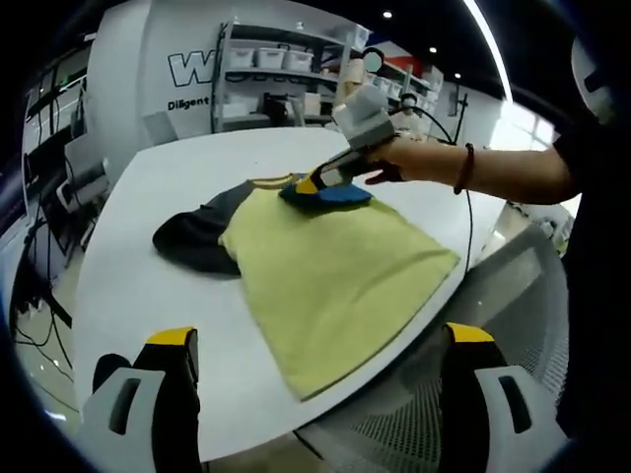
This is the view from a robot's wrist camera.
(1) Who's farther from the camera here, the spot at x=478, y=196 or the spot at x=459, y=224? Format: JSON
Solution: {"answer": "spot at x=478, y=196"}
(2) Who's farther from the camera here, the spot at x=234, y=182 or the spot at x=214, y=238? Format: JSON
Solution: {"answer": "spot at x=234, y=182"}
(3) Who's farther from the camera here, the spot at x=405, y=288 or the spot at x=480, y=145? Format: JSON
Solution: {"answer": "spot at x=480, y=145"}
(4) Tell me how far into the scene the spot at x=296, y=59 sits, measured from the camera. Give it in centimetres. No need to be exact. Format: JSON
Solution: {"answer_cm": 167}
(5) What is the distance between the spot at x=480, y=145 and the spot at x=478, y=196, measured point to point? Give it in centimetres. No need to be exact. Format: JSON
Solution: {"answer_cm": 460}
